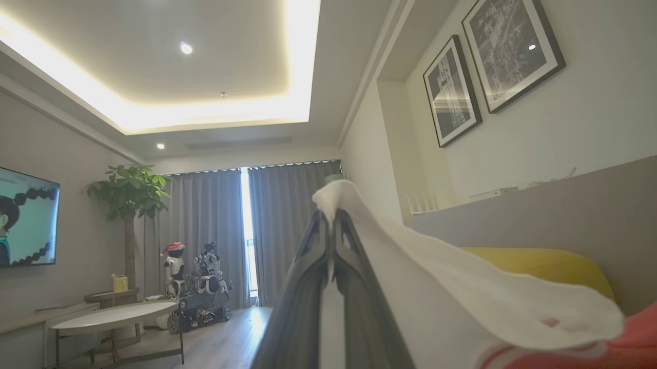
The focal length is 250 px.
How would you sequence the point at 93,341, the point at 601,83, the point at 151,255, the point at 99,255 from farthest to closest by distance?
the point at 151,255
the point at 99,255
the point at 93,341
the point at 601,83

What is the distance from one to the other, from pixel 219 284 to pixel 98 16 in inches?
111.35

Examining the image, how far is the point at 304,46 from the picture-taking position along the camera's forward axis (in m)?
2.16

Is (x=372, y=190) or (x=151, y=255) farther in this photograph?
(x=151, y=255)

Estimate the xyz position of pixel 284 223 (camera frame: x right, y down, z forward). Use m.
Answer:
(-0.678, 0.420, 3.840)

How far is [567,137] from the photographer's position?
1.01m

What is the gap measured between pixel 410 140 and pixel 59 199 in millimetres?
3194

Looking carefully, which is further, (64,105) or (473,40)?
(64,105)

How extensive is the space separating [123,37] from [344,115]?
236.9 centimetres

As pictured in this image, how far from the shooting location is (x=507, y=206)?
1.04m

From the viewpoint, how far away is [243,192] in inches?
152.53

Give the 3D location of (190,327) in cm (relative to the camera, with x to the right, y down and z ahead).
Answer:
(-155.1, 148.4, 275.7)

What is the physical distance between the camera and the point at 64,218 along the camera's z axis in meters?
2.24

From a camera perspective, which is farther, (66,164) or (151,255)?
(151,255)

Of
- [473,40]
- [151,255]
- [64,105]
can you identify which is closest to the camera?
[473,40]

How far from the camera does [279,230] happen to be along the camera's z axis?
380.7cm

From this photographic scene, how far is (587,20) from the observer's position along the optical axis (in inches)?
34.46

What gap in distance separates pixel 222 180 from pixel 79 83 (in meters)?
1.97

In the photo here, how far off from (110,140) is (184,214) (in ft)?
4.29

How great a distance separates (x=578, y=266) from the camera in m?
0.67

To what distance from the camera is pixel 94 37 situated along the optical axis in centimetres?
178.6

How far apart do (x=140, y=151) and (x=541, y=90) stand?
4536 millimetres

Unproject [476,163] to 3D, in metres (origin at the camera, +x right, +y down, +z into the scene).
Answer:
(0.925, -0.205, 1.557)
